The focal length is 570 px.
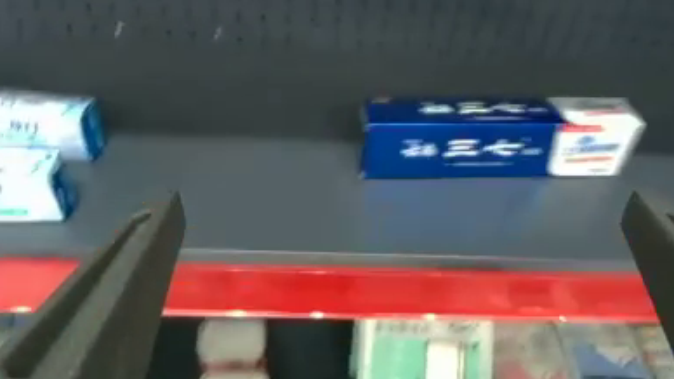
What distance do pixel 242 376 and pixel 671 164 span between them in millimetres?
493

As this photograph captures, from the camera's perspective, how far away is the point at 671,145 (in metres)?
0.514

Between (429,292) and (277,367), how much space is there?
0.422 meters

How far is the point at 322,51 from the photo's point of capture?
0.595 m

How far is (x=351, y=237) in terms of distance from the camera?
1.295ft

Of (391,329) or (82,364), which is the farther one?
(391,329)

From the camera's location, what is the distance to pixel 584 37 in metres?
0.602

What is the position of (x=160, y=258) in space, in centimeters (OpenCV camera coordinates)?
(-3.6, 1.5, 12.2)

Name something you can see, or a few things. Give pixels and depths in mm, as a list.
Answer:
- landmark (501, 138): 438 mm

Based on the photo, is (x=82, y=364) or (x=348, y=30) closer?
(x=82, y=364)

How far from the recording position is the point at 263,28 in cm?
59.9

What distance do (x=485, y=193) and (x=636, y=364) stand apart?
18.89 inches

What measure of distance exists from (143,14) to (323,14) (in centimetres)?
17.9

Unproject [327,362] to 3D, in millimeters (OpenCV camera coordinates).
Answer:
(-10, 229, 749)

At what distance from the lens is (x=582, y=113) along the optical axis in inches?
17.48

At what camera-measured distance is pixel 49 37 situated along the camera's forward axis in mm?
589

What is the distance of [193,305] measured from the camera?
383mm

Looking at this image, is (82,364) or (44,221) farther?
(44,221)
